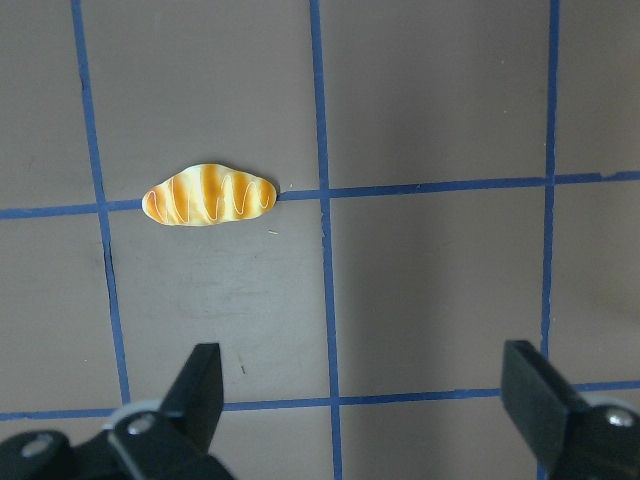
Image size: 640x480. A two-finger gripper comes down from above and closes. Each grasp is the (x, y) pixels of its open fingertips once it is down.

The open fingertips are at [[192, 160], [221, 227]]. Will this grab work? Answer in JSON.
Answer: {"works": true}

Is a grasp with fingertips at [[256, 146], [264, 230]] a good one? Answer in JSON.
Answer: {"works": false, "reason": "off_balance"}

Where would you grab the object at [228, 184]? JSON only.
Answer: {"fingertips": [[210, 154], [214, 232]]}

